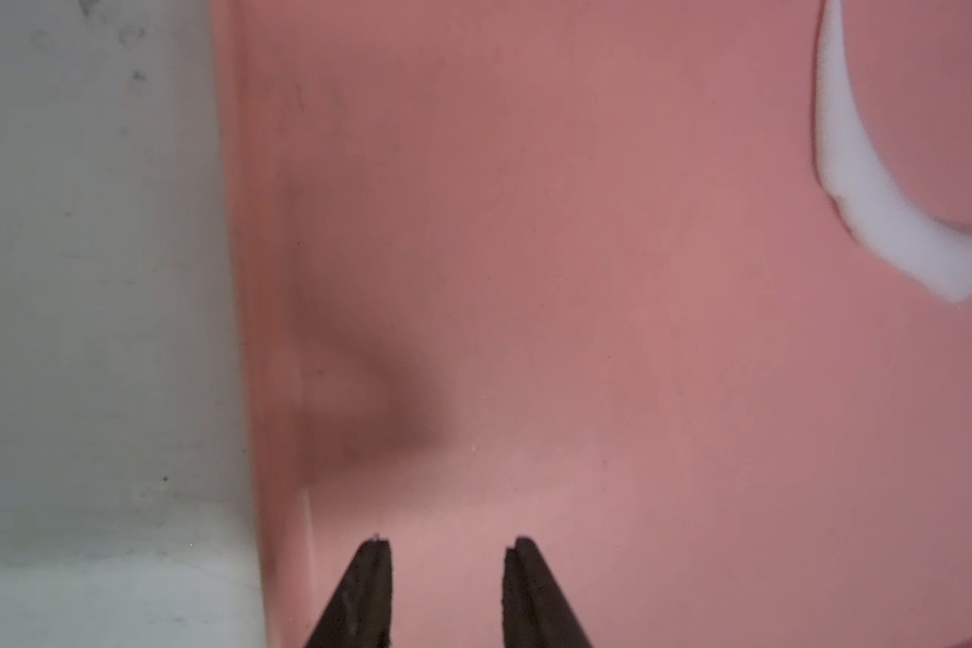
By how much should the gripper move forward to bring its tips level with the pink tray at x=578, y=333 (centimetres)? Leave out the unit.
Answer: 4.2
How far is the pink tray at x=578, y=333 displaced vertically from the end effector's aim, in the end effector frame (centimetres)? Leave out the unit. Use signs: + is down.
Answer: -2.2
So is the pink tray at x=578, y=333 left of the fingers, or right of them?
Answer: right
